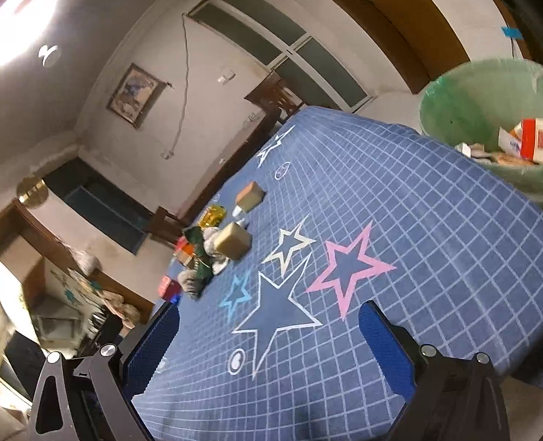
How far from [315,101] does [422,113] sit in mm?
2334

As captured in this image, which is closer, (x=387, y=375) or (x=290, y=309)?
(x=387, y=375)

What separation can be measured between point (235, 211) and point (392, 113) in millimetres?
1945

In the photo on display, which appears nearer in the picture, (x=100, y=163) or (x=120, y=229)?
(x=120, y=229)

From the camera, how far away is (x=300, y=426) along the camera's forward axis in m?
0.09

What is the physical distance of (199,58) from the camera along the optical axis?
5.846 feet

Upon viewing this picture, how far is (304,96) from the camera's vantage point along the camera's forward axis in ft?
7.11

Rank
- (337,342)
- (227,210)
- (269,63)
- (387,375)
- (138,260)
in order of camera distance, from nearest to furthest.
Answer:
(387,375), (337,342), (227,210), (138,260), (269,63)

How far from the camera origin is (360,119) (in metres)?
0.28

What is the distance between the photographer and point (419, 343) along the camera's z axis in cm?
8.2

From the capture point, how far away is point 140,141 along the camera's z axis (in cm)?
214.6

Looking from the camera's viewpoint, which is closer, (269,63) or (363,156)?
(363,156)

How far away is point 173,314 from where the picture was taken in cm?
9.5

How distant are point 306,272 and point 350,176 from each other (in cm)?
10.9

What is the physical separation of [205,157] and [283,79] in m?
1.21

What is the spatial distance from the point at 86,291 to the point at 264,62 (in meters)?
2.76

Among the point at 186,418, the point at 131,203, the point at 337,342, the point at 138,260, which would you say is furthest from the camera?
the point at 131,203

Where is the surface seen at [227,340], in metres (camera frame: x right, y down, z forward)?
(-0.047, 0.129, 0.214)

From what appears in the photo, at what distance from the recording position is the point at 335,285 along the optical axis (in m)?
0.15

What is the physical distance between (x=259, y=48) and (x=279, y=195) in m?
2.32

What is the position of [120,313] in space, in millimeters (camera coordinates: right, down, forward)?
(-1150, 683, 1312)

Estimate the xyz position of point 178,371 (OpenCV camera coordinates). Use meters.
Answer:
(-0.139, 0.220, 0.255)

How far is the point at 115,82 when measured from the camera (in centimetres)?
171.2
